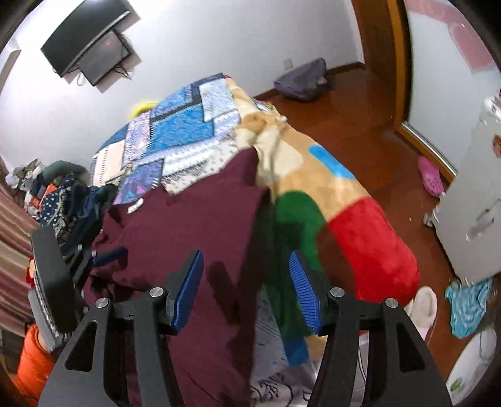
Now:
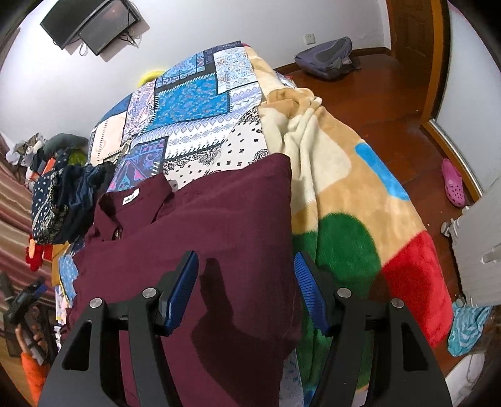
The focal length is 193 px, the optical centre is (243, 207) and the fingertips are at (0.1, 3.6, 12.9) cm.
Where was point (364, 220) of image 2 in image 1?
[310, 194]
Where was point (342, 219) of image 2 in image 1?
[292, 196]
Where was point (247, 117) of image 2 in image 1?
[227, 138]
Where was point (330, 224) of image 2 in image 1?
[284, 200]
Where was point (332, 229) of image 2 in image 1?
[285, 203]
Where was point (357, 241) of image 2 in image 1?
[305, 208]
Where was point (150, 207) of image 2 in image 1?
[153, 212]
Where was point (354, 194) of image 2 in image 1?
[304, 179]
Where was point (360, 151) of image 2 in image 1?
[312, 151]
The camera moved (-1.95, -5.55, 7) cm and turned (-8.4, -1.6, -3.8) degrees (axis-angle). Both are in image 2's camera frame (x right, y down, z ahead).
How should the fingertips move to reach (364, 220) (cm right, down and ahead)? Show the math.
Match in image 1: (310, 194)
Lens distortion: too large to triangulate
Depth by eye: about 15.0 cm
Right of the camera: about 11.0 cm
Down from the camera: about 1.2 cm
Offset = (right, down, depth) - fingertips = (11.0, 1.2, 15.0) - (0.1, 3.6, 12.9) = (10.9, -2.4, 2.1) cm
Between the fingers? no
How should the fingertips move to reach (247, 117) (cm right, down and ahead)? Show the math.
Match in image 1: (227, 138)
Lens distortion: too large to triangulate
Depth by eye: about 28.4 cm
Right of the camera: about 0.6 cm
Down from the camera: about -14.3 cm
Offset = (right, down, depth) - fingertips = (0.6, -14.3, 28.4) - (0.1, 3.6, 12.9) = (0.5, -17.9, 15.5) cm
Between the fingers? no
